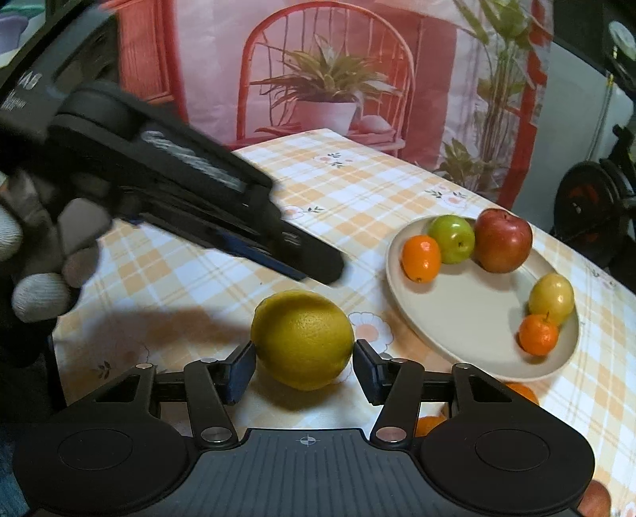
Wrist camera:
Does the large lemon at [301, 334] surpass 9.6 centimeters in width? nope
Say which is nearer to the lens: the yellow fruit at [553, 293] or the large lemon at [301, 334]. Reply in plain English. For the yellow fruit at [553, 293] versus the large lemon at [301, 334], closer to the camera is the large lemon.
